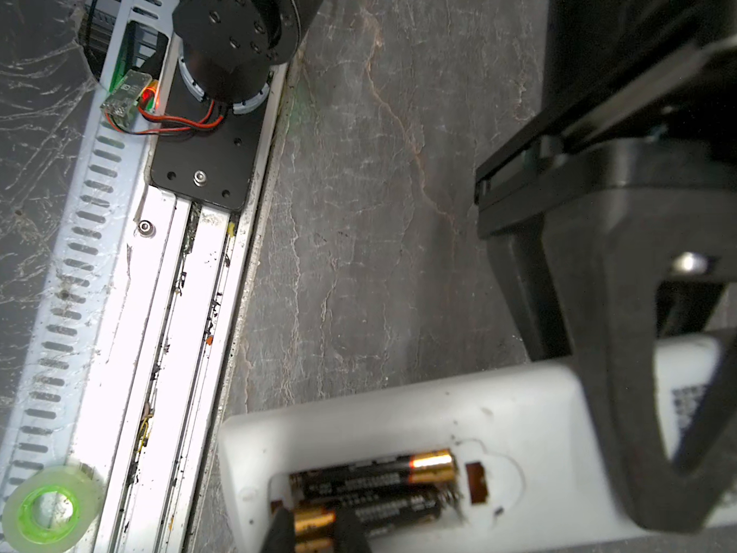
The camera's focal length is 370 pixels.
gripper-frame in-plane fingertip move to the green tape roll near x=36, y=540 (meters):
0.177 to the left, 0.138 down
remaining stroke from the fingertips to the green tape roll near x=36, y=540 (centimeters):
8.9
